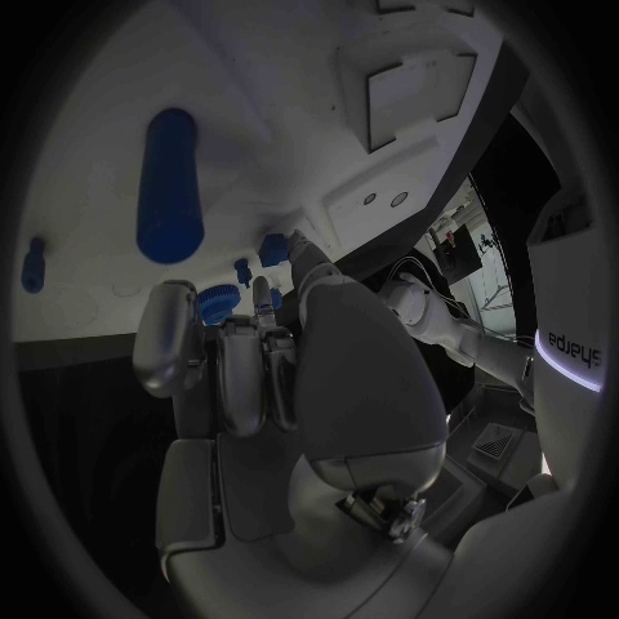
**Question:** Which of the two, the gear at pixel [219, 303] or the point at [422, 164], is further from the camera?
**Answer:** The gear at pixel [219, 303].

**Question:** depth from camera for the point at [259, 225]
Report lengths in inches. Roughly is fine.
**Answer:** 5 inches.

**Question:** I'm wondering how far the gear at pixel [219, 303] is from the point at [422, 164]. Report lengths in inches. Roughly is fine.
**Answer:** 9 inches.

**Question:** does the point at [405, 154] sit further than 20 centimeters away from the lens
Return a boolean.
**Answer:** False

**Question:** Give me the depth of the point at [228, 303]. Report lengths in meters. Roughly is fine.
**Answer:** 0.19 meters.

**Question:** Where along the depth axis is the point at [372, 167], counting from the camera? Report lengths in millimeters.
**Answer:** 114 millimeters.

